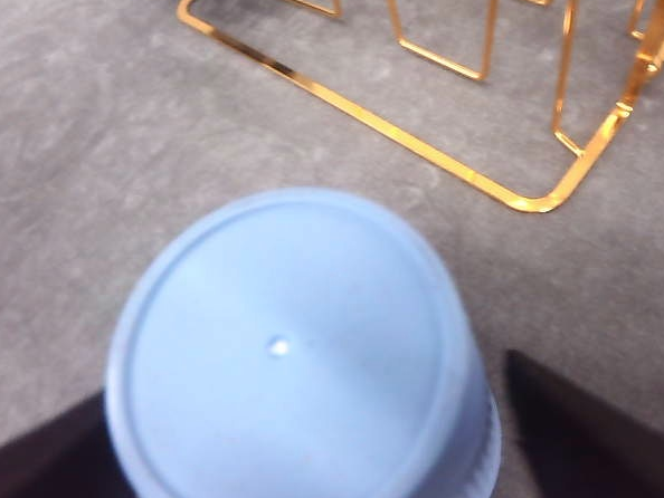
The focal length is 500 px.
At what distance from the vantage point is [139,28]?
28.4cm

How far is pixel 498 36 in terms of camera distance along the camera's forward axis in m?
0.231

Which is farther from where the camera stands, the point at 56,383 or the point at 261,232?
the point at 56,383

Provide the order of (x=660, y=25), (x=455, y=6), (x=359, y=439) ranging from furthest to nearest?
(x=455, y=6) > (x=660, y=25) > (x=359, y=439)

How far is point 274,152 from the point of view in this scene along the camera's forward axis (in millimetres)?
228

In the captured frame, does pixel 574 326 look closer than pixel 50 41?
Yes

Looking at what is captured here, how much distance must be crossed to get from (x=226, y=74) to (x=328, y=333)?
213 millimetres

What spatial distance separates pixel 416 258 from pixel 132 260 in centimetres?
17.2

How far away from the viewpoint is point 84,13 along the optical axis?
300mm

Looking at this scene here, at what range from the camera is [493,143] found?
0.208 metres

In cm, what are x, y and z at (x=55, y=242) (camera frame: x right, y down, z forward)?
(-12.5, -0.3, 23.1)

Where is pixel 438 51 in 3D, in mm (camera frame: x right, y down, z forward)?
(49, -91, 234)

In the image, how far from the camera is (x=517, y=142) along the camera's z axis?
20.6cm

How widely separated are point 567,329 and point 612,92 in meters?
0.104

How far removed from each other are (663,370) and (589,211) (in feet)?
0.197

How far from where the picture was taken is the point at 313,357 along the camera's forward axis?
0.074 m

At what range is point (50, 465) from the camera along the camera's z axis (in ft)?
0.255

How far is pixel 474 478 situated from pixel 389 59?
19.0 cm

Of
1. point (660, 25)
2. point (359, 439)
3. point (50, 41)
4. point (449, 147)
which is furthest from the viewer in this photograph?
point (50, 41)

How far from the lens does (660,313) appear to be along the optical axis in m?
0.168

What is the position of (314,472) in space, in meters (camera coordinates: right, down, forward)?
(-0.002, 0.030, 0.069)

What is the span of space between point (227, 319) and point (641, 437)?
71 mm

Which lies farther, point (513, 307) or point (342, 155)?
point (342, 155)
